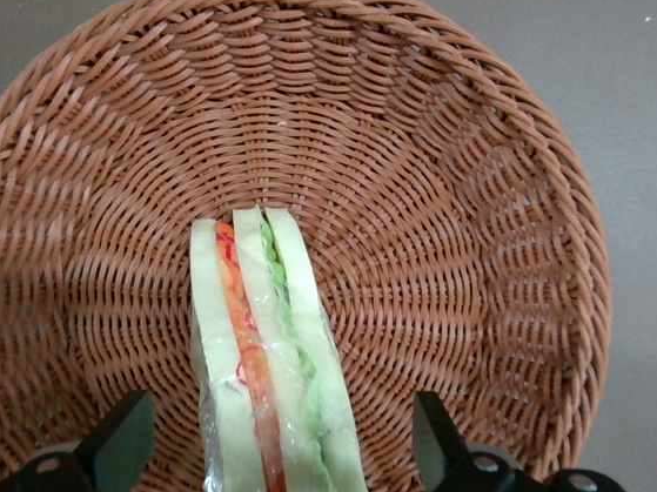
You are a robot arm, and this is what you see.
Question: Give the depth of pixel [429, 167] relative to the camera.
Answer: About 23.6 cm.

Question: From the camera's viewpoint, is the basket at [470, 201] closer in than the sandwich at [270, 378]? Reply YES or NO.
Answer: NO.

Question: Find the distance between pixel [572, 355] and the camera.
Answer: About 20.2 cm.

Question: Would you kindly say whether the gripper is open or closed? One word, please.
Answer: Open

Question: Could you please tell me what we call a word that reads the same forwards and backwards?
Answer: A palindrome

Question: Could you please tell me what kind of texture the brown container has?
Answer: Woven, like wicker

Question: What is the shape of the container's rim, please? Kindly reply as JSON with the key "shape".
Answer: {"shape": "round"}

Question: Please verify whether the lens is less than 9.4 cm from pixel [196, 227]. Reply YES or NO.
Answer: NO.

